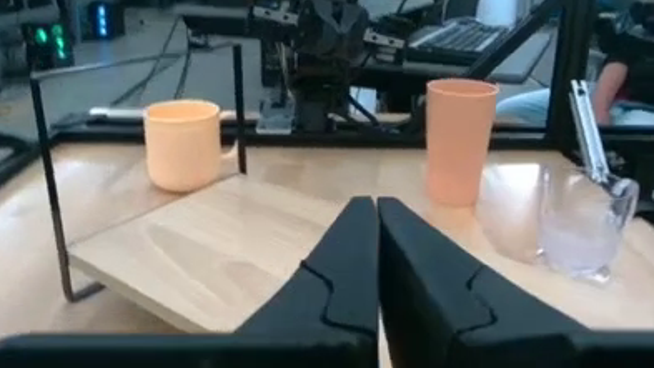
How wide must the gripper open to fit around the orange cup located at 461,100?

I'd say 2.5 inches.

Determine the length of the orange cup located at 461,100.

5.6 inches, roughly.

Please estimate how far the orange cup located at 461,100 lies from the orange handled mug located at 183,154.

Somewhere around 11.9 inches.

